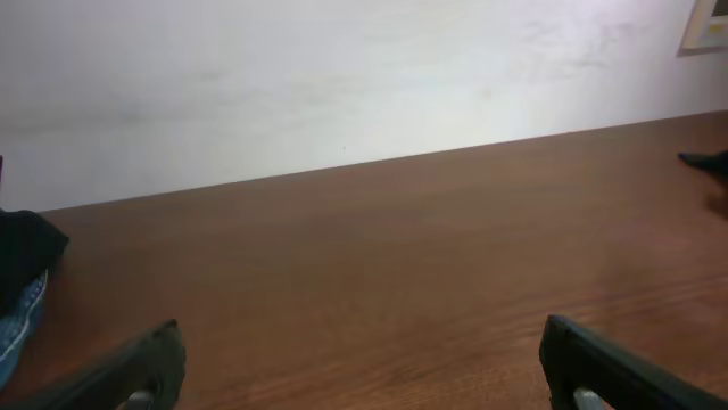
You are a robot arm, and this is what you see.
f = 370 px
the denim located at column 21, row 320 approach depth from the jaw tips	6.4in.
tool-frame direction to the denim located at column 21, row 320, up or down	Down.
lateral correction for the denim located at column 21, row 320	Left.
